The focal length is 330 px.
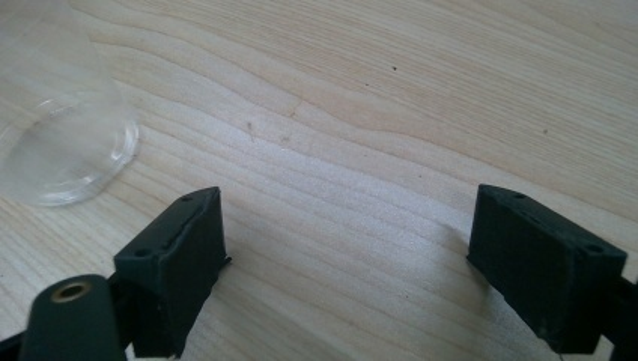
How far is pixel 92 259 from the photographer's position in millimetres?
102

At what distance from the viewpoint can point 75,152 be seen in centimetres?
12.0

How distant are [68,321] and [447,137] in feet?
0.40

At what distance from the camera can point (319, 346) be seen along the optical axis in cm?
9.1

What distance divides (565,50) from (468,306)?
129mm

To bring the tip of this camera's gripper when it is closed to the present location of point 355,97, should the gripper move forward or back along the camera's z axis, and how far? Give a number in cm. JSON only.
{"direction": "forward", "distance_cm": 2.2}

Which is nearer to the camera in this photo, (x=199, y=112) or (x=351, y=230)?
(x=351, y=230)

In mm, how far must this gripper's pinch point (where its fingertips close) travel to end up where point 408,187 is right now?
23

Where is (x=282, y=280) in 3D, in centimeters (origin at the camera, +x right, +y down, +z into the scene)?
(-1.1, 3.0, 9.9)

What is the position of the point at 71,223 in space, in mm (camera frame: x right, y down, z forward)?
(-82, 14, 108)

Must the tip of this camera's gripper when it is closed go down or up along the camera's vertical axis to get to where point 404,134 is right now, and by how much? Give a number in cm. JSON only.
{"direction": "up", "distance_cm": 2.4}

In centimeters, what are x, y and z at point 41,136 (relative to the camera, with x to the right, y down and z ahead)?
(-10.6, -1.7, 12.4)

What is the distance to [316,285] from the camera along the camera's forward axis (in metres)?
0.10

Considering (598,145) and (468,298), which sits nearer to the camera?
(468,298)

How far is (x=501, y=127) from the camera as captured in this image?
12.7 cm

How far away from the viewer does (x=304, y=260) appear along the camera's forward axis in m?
0.10

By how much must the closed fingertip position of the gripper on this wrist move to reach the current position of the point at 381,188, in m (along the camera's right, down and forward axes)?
(0.013, -0.004, 0.002)

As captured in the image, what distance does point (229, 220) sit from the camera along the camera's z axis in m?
0.11

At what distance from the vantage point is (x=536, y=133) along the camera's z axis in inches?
4.93

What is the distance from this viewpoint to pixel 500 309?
0.10 meters

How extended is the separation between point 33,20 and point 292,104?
0.465 feet

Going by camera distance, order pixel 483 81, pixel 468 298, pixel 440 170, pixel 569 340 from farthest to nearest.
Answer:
pixel 483 81, pixel 440 170, pixel 468 298, pixel 569 340

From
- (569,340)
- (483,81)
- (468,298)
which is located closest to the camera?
(569,340)

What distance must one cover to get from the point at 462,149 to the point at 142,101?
0.13 m

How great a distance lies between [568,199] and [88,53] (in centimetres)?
20.5

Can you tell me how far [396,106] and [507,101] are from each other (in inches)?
1.81

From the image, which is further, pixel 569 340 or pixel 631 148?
pixel 631 148
